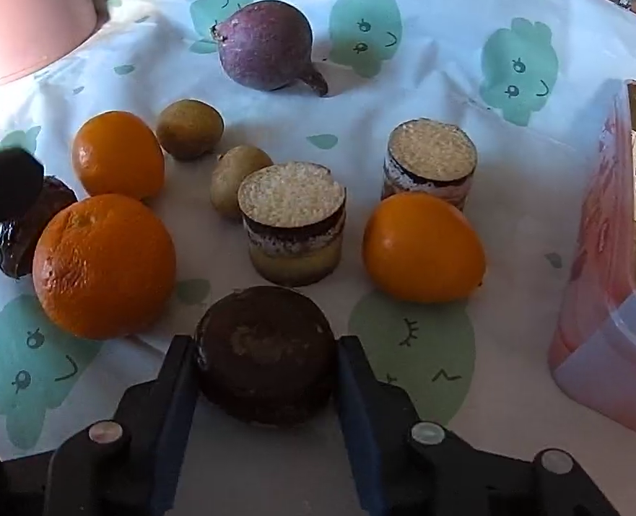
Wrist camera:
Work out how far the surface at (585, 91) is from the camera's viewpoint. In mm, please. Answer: Around 200 mm.
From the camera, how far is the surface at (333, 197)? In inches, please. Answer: Around 5.3 in.
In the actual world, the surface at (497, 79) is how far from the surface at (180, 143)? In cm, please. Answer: Around 17.2 cm.
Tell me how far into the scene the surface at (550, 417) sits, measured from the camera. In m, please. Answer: Around 0.120 m.
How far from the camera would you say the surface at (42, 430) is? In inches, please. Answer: Around 4.2 in.
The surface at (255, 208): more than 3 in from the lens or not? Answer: Yep.
